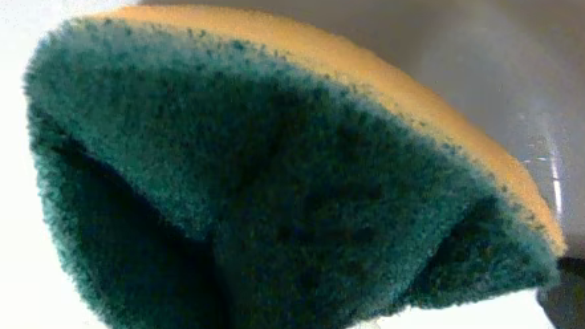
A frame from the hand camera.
> For the log: distance between the spot at <284, 235> and the spot at <151, 173>?
A. 4.3 cm
B. 8.6 cm
C. 2.1 cm
C.
> depth check: the spot at <218, 212> vs the spot at <575, 214>, which is farther
A. the spot at <218, 212>
B. the spot at <575, 214>
B.
> what depth is the spot at <239, 170> at
A. 6.2 cm
B. 20.0 cm
C. 11.2 cm
D. 35.9 cm
A.
> Compute the depth of the spot at <352, 309> in camera coordinates.
A. 6.0 cm
B. 10.3 cm
A.
> Let me know the depth of the spot at <284, 235>.
A. 6.0 cm
B. 3.7 cm
A.
> Distance of the spot at <151, 173> from the lens?
A. 3.2 cm
B. 6.2 cm
B.
> Depth estimate for the spot at <336, 315>, please.
A. 6.0 cm
B. 4.0 cm
C. 9.1 cm
A.
